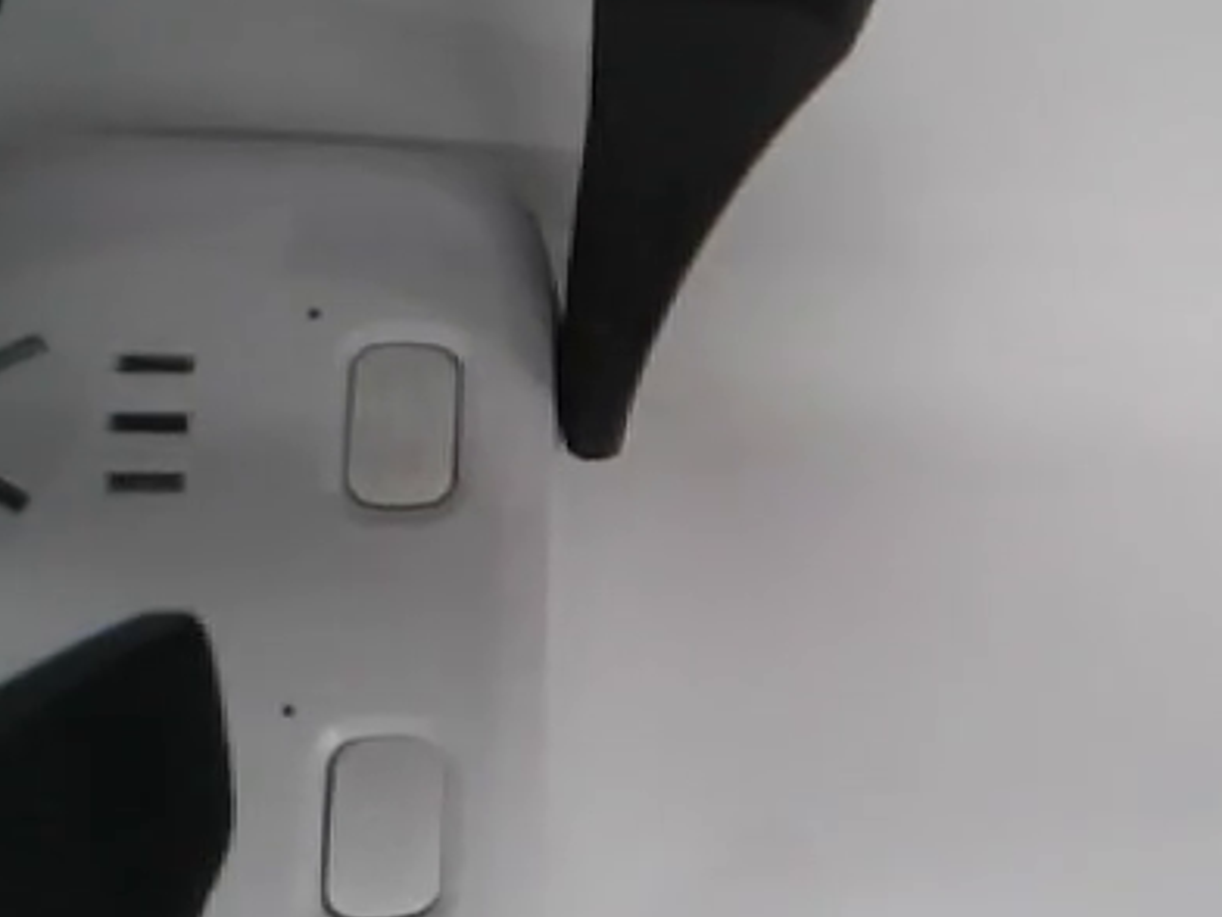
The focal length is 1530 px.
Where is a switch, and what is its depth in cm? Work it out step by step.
Position in the image: (384, 784)
Edges: (325, 831), (441, 831)
Apparent size = 441 - 325 = 116 px
Physical size ~ 1.1 cm
Depth = focal length * physical size / apparent size = 1530 * 1.1 / 116 = 14.5 cm
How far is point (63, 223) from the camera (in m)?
0.17
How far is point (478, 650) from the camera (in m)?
0.16
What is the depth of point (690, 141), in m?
0.14
